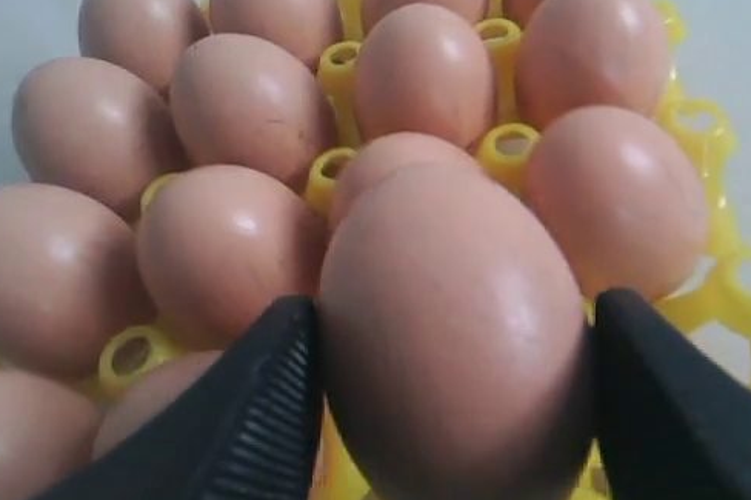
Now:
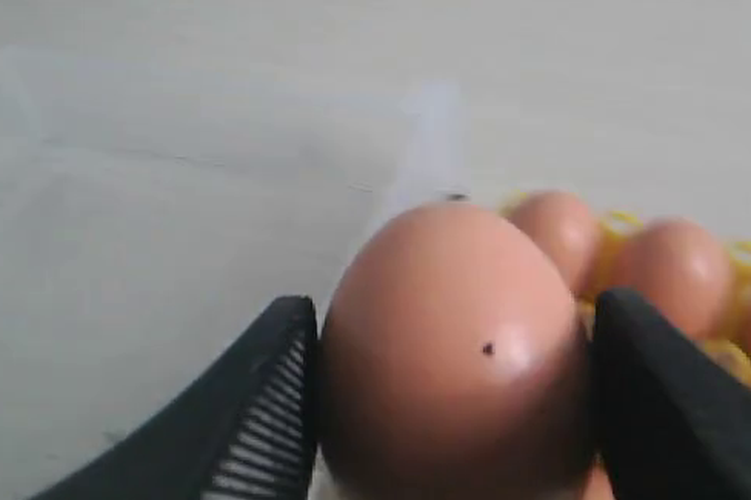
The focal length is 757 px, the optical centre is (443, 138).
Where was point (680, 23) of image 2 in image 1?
out of view
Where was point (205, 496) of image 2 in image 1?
on the gripper
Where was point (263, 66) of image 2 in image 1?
out of view
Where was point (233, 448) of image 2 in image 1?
on the gripper
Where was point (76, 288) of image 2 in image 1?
out of view
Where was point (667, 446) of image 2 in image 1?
on the gripper
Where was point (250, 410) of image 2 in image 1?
on the gripper
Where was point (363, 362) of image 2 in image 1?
moved
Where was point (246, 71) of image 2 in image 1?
out of view
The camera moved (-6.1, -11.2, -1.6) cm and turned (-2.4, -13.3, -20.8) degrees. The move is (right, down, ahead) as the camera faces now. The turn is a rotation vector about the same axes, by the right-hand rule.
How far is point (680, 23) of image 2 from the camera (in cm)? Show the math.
Match in image 1: out of view, so can't triangulate
Estimated depth ≈ 45.3 cm
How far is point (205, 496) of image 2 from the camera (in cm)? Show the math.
Match in image 1: it moves with the camera, so can't triangulate
Estimated depth ≈ 6.9 cm
